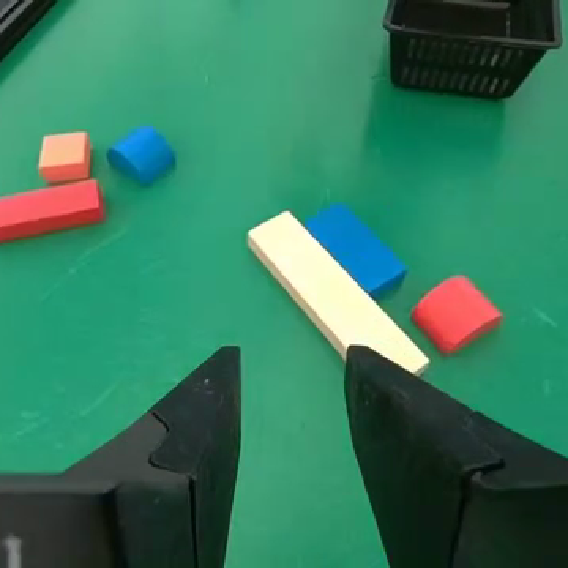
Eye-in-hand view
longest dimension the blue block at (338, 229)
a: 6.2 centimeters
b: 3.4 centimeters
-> a
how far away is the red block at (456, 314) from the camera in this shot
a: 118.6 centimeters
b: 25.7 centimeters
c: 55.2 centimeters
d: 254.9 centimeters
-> b
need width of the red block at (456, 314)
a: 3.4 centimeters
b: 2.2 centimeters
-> a
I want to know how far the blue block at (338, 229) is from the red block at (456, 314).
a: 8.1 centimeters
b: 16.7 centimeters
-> a
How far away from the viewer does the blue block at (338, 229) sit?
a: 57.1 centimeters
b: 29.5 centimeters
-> b
